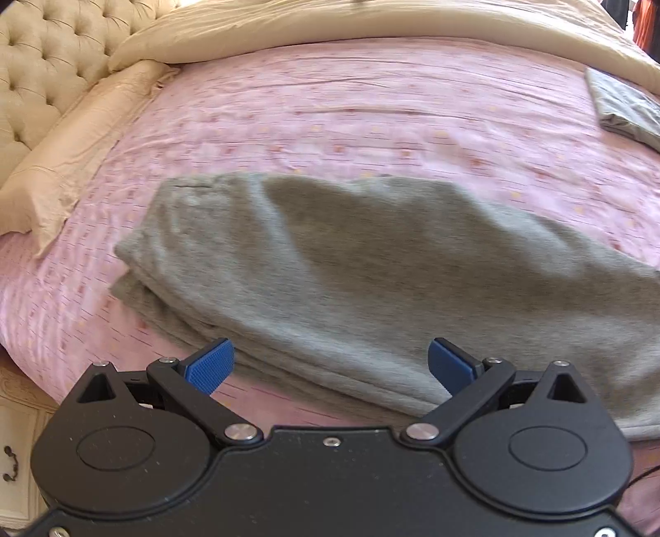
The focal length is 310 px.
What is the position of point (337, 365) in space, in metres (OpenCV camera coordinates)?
(0.003, 0.069, 0.217)

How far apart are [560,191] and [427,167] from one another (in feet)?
0.536

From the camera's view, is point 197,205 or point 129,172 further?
point 129,172

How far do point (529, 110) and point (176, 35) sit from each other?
0.925m

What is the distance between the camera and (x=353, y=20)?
20.98 inches

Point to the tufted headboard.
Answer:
(36, 70)

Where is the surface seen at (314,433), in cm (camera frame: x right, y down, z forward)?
(-0.4, 3.6, 6.0)

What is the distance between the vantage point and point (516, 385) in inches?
3.15

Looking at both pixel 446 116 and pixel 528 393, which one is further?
pixel 446 116

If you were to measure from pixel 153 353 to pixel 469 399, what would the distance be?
0.979 ft

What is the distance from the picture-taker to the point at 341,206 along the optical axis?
261 mm

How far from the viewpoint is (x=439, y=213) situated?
24.0cm

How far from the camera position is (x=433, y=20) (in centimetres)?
48.9

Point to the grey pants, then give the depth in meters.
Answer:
[392,281], 0.240 meters

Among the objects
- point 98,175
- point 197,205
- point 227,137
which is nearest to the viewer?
point 197,205

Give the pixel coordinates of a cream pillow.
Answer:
(78, 153)

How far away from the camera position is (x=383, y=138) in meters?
0.351

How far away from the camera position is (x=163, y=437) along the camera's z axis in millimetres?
53

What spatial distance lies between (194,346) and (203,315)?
0.039m

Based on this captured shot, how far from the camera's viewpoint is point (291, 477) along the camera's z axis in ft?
0.157
